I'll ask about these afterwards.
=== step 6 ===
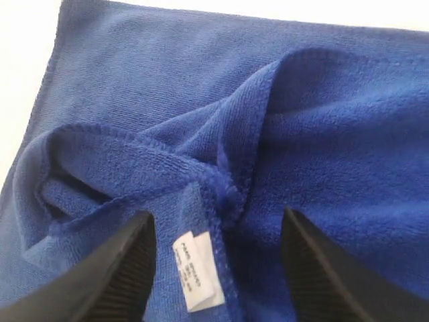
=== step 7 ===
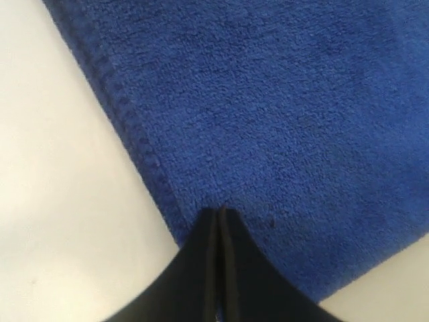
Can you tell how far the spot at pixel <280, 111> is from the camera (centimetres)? The spot at pixel <280, 111> sits 14.3 centimetres from the camera.
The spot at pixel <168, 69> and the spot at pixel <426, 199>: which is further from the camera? Of the spot at pixel <168, 69> and the spot at pixel <426, 199>, the one farther from the camera is the spot at pixel <426, 199>.
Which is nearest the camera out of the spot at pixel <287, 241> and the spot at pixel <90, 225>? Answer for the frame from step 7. Of the spot at pixel <90, 225> and the spot at pixel <287, 241>, the one nearer the lens is the spot at pixel <90, 225>.
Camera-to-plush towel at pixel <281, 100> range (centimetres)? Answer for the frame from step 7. From where the picture was taken, the plush towel at pixel <281, 100> is about 14.3 centimetres away.
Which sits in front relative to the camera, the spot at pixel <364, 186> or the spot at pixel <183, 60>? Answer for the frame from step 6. Of the spot at pixel <364, 186> and the spot at pixel <183, 60>, the camera is closer to the spot at pixel <364, 186>.
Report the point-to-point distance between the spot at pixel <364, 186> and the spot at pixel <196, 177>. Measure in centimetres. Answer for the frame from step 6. Measured in 3D, the distance from the spot at pixel <364, 186> to the spot at pixel <196, 177> is 7.0 centimetres.
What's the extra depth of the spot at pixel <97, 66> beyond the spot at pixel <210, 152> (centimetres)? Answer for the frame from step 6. The depth of the spot at pixel <97, 66> exceeds that of the spot at pixel <210, 152> by 5.3 centimetres.
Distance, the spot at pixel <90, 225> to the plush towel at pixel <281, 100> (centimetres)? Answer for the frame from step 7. Measured in 3D, the distance from the spot at pixel <90, 225> to the plush towel at pixel <281, 100> is 9.2 centimetres.
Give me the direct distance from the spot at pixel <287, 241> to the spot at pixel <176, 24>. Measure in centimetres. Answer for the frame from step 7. Straight-line distance, the spot at pixel <287, 241> to the spot at pixel <176, 24>: 10.1 centimetres.
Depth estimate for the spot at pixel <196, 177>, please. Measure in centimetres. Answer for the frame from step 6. The spot at pixel <196, 177> sits 14.7 centimetres from the camera.
